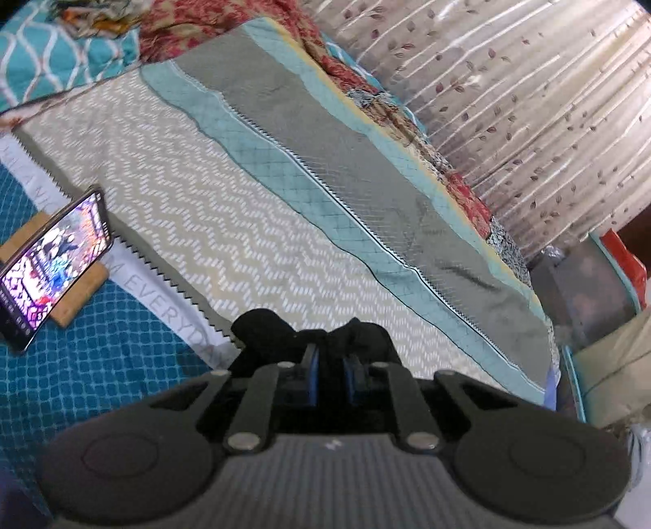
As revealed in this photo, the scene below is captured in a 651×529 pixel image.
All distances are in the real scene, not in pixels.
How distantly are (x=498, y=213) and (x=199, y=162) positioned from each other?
137.9 cm

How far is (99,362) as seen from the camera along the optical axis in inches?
7.85

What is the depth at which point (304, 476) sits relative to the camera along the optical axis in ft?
0.16

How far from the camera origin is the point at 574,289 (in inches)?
41.75

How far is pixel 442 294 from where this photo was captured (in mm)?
663

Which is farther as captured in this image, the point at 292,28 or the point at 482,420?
the point at 292,28

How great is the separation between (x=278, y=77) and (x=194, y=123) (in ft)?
0.86

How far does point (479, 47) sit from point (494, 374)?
3.986 feet

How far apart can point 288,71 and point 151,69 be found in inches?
13.10

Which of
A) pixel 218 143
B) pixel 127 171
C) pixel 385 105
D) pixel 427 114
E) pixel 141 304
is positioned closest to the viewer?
pixel 141 304

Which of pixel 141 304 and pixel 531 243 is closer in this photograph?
pixel 141 304

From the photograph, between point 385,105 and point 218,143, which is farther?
point 385,105

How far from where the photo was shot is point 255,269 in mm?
386

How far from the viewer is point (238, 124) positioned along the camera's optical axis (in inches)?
19.47

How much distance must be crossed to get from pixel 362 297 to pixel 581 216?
140.6 cm

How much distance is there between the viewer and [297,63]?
2.047 feet

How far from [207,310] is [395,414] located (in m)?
0.27

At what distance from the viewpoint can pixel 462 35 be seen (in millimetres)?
836

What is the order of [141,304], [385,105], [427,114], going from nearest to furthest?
[141,304], [385,105], [427,114]

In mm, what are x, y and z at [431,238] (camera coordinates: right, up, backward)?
(236, 102, -699)

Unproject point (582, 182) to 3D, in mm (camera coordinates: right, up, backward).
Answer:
(1209, 479, -1048)

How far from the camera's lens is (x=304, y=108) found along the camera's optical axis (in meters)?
0.60

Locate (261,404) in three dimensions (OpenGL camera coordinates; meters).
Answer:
(-0.019, -0.033, -0.074)
